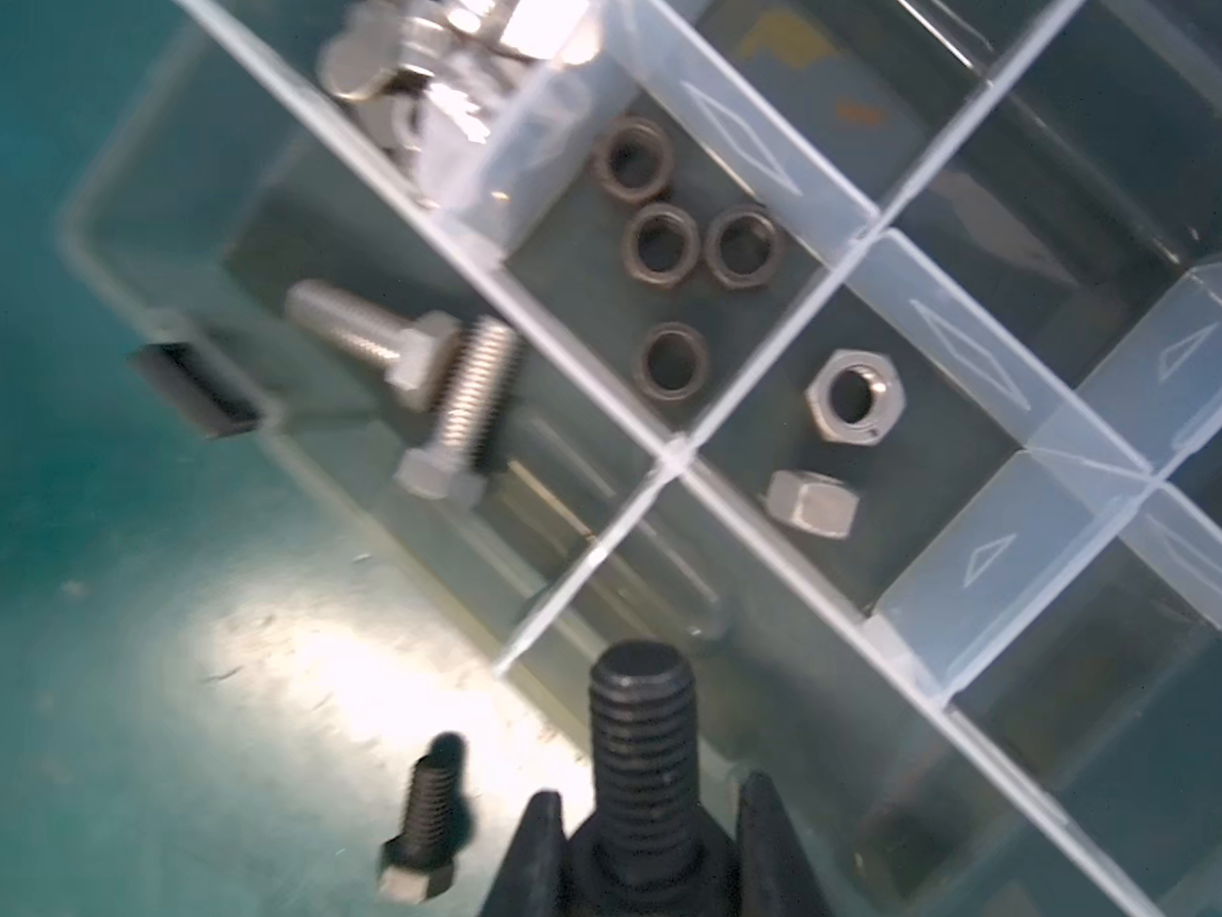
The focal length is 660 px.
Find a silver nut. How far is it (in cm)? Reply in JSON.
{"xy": [854, 397], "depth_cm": 18.3}
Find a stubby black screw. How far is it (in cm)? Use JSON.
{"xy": [646, 748], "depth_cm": 8.0}
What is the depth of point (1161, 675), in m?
0.18
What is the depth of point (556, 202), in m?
0.19
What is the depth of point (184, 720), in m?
0.22
